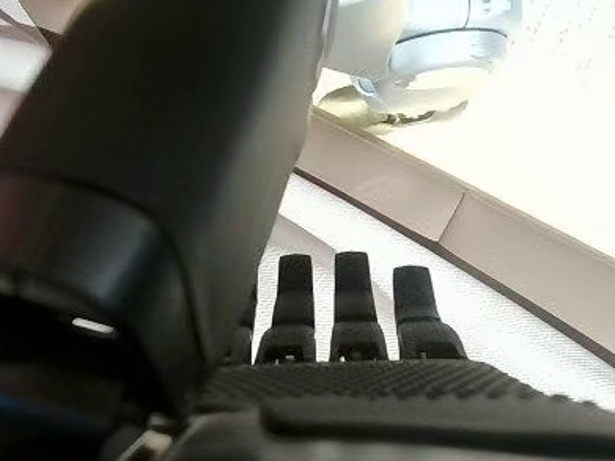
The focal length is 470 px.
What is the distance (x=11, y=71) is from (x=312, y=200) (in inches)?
13.12

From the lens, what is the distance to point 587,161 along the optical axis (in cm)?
58.2

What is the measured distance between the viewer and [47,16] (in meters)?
0.59

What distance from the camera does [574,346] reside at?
48.6 cm

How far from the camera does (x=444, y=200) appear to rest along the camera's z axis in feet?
1.81

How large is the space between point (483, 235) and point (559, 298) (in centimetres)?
10.1

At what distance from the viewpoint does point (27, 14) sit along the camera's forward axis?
573 millimetres

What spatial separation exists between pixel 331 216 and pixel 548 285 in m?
0.25

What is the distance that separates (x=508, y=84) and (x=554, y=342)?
311 mm

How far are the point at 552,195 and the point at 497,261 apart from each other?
0.14 m

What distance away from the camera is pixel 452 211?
1.800 ft

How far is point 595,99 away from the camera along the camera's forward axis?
0.57 m

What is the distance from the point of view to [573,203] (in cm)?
59.3

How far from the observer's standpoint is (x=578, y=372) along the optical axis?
0.46 meters

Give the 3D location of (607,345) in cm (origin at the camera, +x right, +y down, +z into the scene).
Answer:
(31.5, 12.1, 50.8)

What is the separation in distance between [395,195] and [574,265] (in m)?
0.20

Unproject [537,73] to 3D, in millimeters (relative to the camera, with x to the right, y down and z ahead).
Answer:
(273, -188, 583)

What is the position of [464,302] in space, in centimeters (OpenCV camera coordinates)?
(15.5, 7.2, 47.3)
